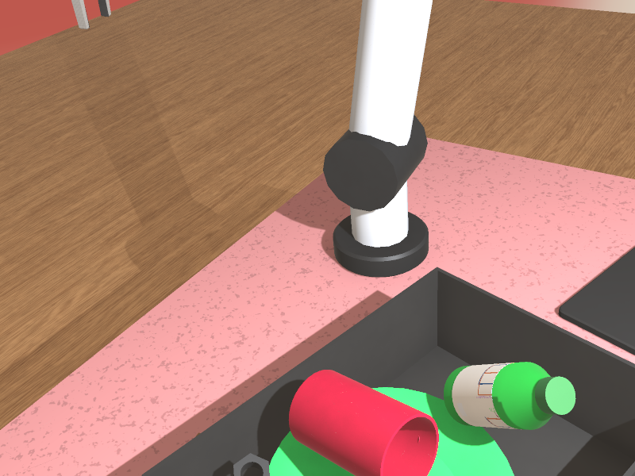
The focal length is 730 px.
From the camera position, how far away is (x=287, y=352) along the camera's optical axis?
0.92 meters

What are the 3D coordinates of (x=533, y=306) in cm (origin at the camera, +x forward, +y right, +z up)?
(95.3, 28.4, -9.0)

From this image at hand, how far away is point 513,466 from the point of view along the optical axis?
744 millimetres

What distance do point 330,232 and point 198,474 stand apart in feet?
1.76

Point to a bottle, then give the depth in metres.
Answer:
(506, 396), 0.603 metres

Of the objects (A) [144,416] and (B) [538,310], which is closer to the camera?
(A) [144,416]

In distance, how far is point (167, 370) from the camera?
0.92 m

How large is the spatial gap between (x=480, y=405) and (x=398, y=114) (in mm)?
418

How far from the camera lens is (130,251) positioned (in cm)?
283.2

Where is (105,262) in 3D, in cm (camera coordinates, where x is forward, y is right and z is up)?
(278.8, -81.3, -9.3)

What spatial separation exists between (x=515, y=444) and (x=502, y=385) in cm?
19.3

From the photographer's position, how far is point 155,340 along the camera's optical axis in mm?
966

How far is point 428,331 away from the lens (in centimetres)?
87.4

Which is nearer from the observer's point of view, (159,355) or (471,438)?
(471,438)

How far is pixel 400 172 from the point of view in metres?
0.94

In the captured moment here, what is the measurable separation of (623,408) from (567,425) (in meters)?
0.08

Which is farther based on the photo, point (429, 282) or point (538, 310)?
point (538, 310)

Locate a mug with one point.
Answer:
(362, 428)

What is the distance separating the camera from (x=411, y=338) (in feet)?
2.80
